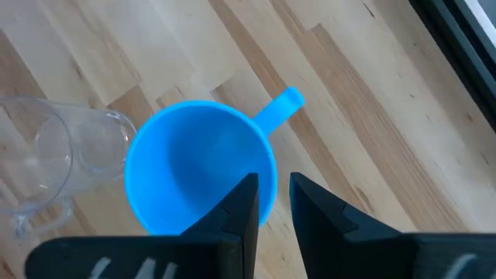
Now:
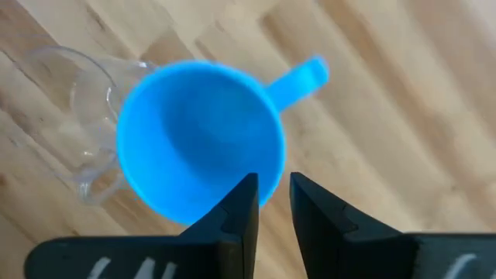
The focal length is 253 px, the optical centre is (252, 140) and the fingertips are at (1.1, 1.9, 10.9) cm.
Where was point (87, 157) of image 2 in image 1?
[41, 190]
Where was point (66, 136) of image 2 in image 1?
[27, 168]
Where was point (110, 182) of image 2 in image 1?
[55, 216]
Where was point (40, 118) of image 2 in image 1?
[3, 147]
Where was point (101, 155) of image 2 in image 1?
[54, 189]
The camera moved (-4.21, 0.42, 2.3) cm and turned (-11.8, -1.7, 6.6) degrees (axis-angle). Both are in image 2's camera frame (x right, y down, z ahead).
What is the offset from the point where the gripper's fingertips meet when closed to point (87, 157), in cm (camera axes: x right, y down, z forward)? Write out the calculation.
Match in image 1: (41, 190)
Lens distortion: small, but there's too little parallax to triangulate reliably
Depth by eye: about 23.3 cm
Right of the camera = (x - centre x) * depth / focal length = (87 - 252) * 23.3 / 253 = -15.2 cm
Down from the camera = (y - centre y) * depth / focal length = (157 - 140) * 23.3 / 253 = 1.6 cm
From the fingertips = (right, down, depth) - fingertips = (-15.2, 1.6, 23.3) - (1.1, 1.9, 10.9) = (-16.3, -0.3, 12.4) cm
Between the fingers? no
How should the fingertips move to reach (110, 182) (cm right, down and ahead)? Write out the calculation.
Match in image 1: (55, 216)
Lens distortion: small
Without the rotation = (55, 216) rotated by (11.8, 1.7, -6.6) degrees = (82, 181)
Shift in x = 82 - 110 = -28 px
Pixels from centre = 82 - 252 = -170 px
Depth = (focal length * move right - pixels from centre * move ahead) / shift = (253 * (-4.21) - (-170) * 2.3) / (-28) = (-1065.13 - (-391)) / (-28) = -674.13 / (-28) = 24.1 cm
Right of the camera = (x - centre x) * depth / focal length = (110 - 252) * 24.1 / 253 = -13.5 cm
Down from the camera = (y - centre y) * depth / focal length = (182 - 140) * 24.1 / 253 = 4.0 cm
From the fingertips = (right, down, depth) - fingertips = (-13.5, 4.0, 24.1) - (1.1, 1.9, 10.9) = (-14.6, 2.1, 13.2) cm
Between the fingers? no
